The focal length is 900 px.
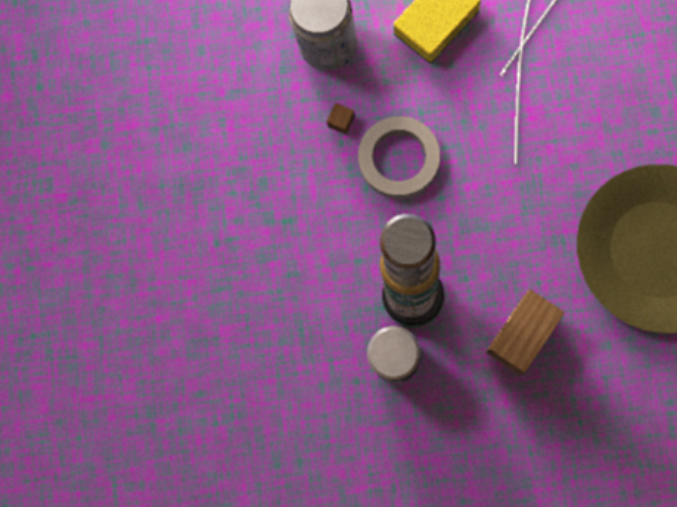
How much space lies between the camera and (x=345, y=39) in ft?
4.06

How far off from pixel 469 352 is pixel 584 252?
209 mm

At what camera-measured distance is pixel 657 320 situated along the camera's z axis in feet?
3.94

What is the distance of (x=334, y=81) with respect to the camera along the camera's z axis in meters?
1.32

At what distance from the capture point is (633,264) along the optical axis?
123.0 cm

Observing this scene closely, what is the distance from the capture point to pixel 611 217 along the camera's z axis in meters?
1.24

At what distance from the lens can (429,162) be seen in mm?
1260

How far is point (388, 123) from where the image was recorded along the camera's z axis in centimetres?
127.5

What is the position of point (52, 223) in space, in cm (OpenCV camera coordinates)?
(-40.8, -4.4, 131.7)

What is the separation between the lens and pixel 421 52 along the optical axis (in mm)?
1295

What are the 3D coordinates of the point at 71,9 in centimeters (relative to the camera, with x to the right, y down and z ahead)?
(-40.0, -36.7, 137.4)

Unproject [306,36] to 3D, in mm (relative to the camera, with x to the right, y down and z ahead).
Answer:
(-44, -293, 1213)

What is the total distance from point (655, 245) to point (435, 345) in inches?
13.20

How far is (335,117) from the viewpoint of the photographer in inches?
50.39
